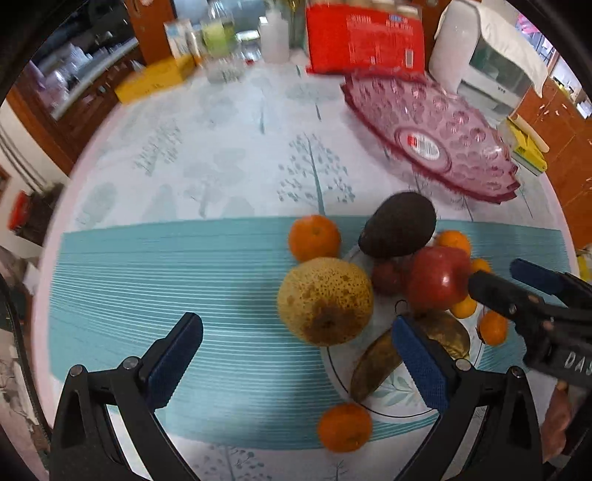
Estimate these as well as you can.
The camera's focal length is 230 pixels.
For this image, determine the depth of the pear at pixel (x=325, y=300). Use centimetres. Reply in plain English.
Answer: Relative to the camera, the pear at pixel (x=325, y=300) sits at a depth of 14.0 centimetres.
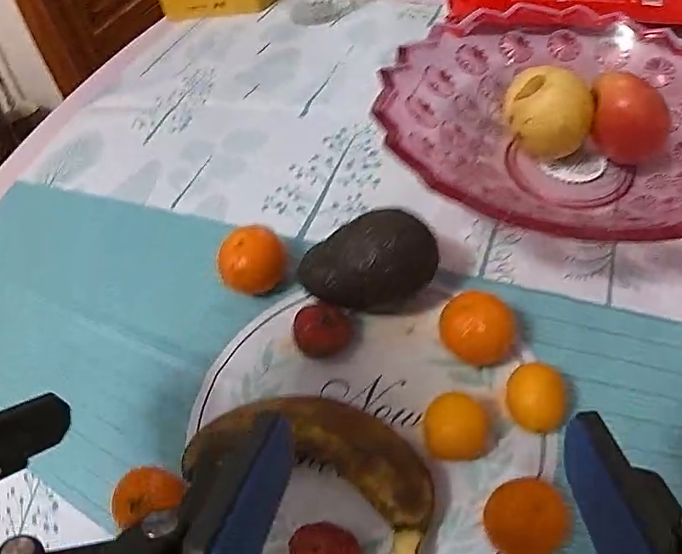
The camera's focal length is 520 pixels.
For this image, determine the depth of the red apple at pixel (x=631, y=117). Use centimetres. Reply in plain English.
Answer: Relative to the camera, the red apple at pixel (x=631, y=117) sits at a depth of 29.8 centimetres.
